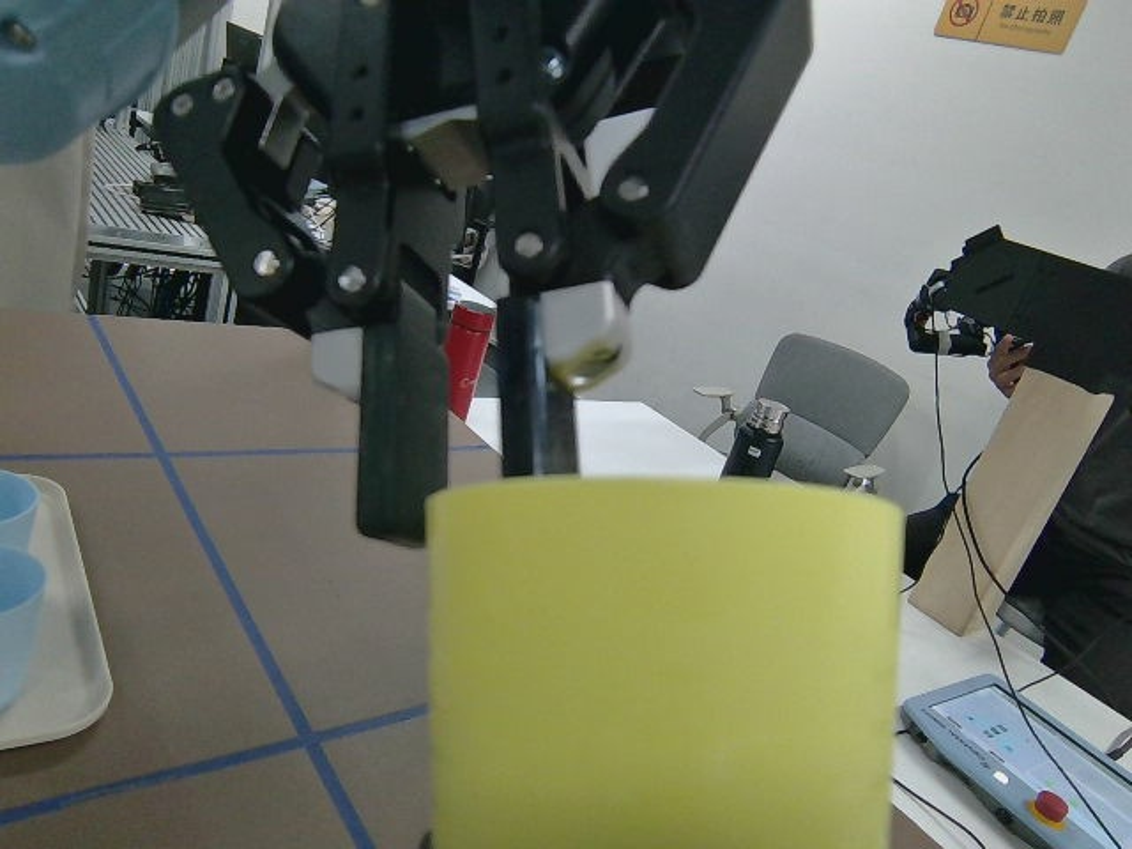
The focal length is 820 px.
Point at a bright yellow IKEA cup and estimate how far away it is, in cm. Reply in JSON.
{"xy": [662, 673], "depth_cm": 10.8}
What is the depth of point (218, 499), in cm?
77.4
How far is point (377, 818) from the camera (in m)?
0.501
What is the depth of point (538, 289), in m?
0.156
